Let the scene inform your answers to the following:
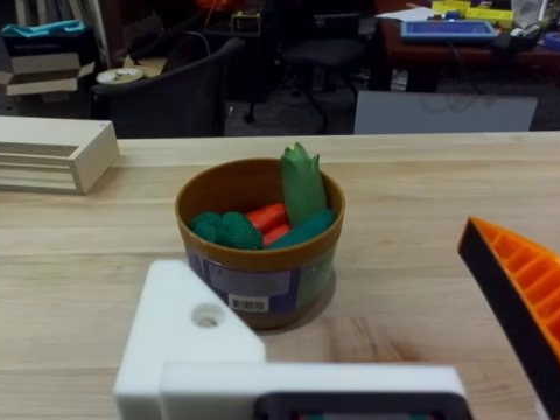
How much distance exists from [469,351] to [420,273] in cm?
9.1

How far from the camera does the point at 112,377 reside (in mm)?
325

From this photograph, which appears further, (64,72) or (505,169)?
(64,72)

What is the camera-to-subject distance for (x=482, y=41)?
1.42 m

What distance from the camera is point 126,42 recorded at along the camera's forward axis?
10.564 feet

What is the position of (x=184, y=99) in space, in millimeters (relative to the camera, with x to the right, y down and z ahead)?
(-243, -282, 1080)

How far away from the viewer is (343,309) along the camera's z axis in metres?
0.38

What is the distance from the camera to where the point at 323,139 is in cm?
66.3

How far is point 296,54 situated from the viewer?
8.540ft

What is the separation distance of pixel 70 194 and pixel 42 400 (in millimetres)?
294

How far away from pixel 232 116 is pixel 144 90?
203.9 cm

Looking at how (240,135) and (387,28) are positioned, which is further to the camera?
(240,135)

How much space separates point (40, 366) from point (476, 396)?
0.34m

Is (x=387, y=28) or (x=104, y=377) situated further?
(x=387, y=28)

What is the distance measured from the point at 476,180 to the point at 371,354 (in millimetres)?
326

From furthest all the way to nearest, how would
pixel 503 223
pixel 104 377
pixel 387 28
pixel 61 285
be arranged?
pixel 387 28 → pixel 503 223 → pixel 61 285 → pixel 104 377

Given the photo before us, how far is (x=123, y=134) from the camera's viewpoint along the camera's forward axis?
98.4 centimetres

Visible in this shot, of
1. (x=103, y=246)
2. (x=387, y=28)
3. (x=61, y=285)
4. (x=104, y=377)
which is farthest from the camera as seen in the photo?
(x=387, y=28)

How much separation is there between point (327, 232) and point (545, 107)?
3.25 metres

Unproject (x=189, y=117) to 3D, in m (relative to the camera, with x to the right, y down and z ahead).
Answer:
(-0.241, -0.247, 1.125)

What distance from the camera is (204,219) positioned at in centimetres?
35.6

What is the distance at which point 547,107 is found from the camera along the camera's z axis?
2.96 meters

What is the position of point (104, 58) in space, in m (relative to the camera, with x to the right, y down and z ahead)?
(-1.303, -1.120, 3.112)
